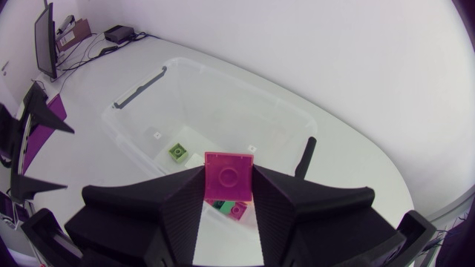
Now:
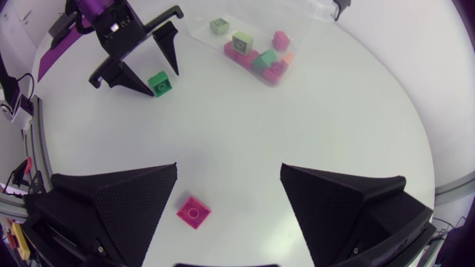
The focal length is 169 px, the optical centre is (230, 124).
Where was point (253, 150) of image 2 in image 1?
out of view
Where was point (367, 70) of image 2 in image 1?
[336, 151]
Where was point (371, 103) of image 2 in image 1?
hidden
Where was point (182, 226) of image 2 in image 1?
out of view
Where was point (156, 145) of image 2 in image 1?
out of view
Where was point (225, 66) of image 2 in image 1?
hidden
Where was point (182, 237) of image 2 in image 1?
out of view
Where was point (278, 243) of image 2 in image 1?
out of view
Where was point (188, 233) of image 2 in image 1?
out of view
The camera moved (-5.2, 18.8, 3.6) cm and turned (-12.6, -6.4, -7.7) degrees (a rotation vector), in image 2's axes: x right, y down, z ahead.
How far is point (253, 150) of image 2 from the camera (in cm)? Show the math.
Match in image 1: out of view, so can't triangulate
Depth ≈ 24.1 cm
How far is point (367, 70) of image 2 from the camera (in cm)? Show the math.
Match in image 1: (336, 151)
Lens distortion: too large to triangulate
Depth ≈ 34.5 cm
